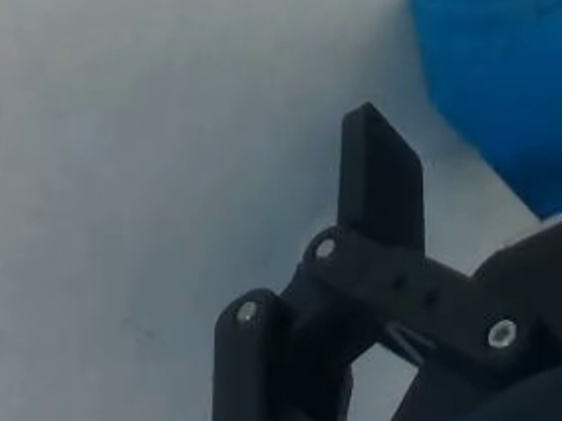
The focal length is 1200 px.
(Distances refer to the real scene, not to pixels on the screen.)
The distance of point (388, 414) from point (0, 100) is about 14.7 centimeters.
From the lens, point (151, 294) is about 32.6 centimeters away.
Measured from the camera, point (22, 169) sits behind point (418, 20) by 4.3 centimeters.
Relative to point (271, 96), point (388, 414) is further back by 7.2 centimeters.
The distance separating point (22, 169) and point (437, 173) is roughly 10.1 centimeters.
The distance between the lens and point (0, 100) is 28.9 centimeters.
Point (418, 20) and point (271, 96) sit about 4.6 centimeters from each other.
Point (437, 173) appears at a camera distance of 30.2 centimeters.
